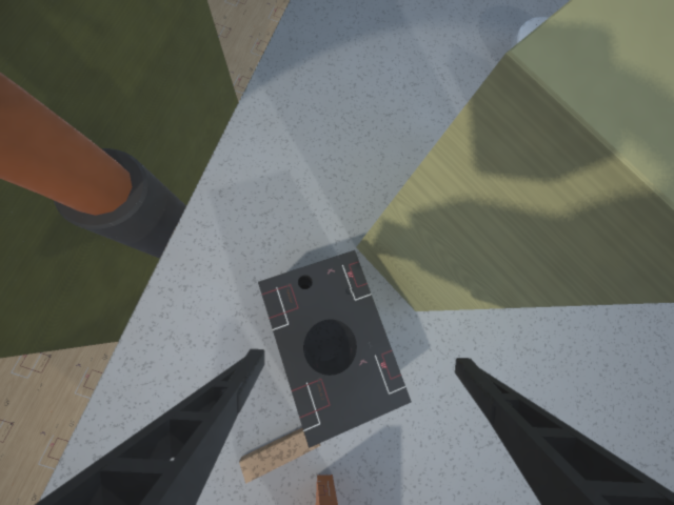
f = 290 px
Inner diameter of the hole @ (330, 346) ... 4.4 cm
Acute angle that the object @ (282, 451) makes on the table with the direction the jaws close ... 24 deg
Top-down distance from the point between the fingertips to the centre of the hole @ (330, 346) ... 0.6 cm
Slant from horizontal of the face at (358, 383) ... 0 deg
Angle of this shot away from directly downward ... 14 deg
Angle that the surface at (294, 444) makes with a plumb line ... 90 deg
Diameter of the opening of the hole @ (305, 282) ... 1.2 cm
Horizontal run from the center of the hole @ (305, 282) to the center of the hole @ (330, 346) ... 5.7 cm
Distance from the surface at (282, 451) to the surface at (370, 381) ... 12.1 cm
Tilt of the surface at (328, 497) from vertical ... 0 deg
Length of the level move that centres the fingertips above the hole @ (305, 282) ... 5.3 cm
